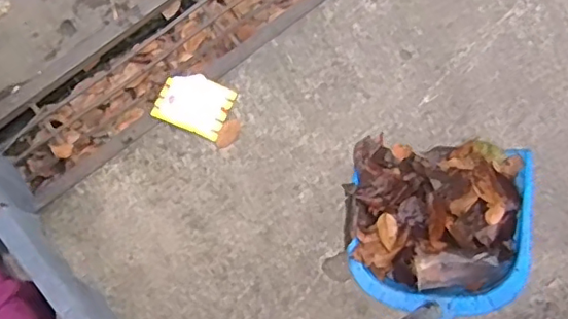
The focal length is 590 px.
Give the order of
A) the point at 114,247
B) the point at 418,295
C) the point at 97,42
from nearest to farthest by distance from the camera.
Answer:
the point at 418,295 < the point at 114,247 < the point at 97,42

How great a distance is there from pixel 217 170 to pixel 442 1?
72.3 cm

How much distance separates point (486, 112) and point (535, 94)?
13.0cm

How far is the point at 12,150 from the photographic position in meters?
1.453

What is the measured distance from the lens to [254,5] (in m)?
1.581

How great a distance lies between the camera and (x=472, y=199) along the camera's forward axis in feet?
2.854

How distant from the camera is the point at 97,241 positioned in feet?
4.371

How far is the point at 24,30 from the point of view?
58.00 inches

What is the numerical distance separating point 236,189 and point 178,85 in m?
0.286

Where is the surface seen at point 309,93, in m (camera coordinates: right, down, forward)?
(0.062, -0.162, 1.436)

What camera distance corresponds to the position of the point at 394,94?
4.718ft

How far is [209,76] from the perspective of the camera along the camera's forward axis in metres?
1.457

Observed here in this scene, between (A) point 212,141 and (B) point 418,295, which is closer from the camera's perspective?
(B) point 418,295

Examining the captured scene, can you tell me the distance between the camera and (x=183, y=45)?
5.018 ft

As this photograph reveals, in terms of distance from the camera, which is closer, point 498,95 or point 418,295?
point 418,295

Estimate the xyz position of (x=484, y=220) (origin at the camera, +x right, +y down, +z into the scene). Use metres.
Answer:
(0.293, 0.090, 0.860)

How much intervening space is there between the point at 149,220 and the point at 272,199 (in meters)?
0.285

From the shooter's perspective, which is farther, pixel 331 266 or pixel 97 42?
pixel 97 42

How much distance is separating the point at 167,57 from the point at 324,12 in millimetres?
421

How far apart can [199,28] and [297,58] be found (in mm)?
288

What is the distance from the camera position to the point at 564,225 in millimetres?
1363

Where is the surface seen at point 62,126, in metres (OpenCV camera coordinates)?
(-0.548, -0.083, 1.453)

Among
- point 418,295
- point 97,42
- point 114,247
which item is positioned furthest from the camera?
point 97,42
